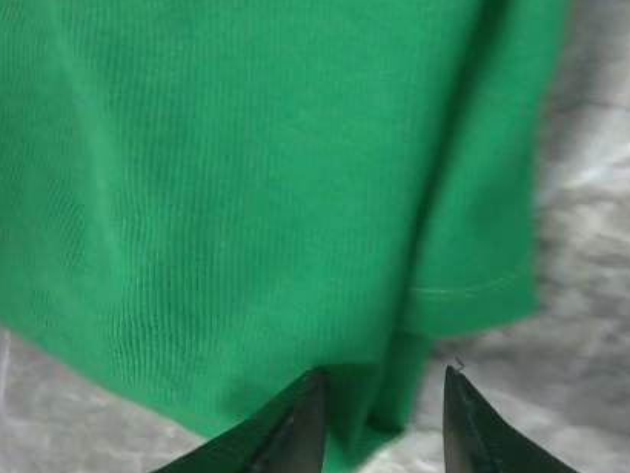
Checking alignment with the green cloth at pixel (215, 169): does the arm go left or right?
Left, judging by the image.
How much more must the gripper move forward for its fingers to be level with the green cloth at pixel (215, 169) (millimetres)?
34 millimetres forward.
